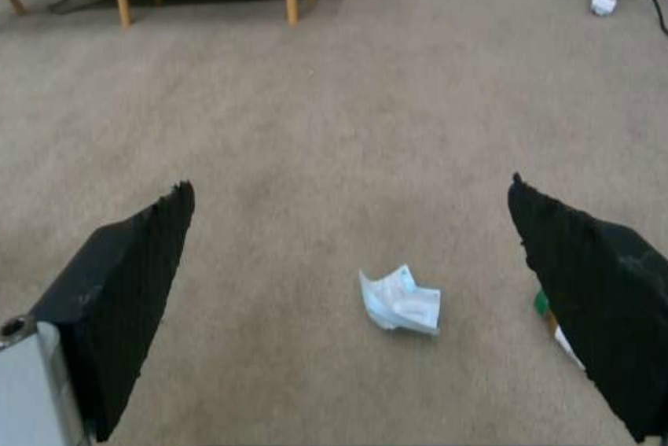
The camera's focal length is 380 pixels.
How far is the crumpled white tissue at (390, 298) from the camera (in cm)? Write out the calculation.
Actual size ~ 11.7 cm
Edges: (360, 296), (441, 302)
Apparent size = sqrt((441 - 360)**2 + (302 - 296)**2) = 81 px
Distance = focal length * actual size / apparent size = 380 * 11.7 / 81 = 54.9 cm
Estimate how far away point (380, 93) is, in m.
0.957
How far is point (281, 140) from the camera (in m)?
0.896
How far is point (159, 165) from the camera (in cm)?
90.6
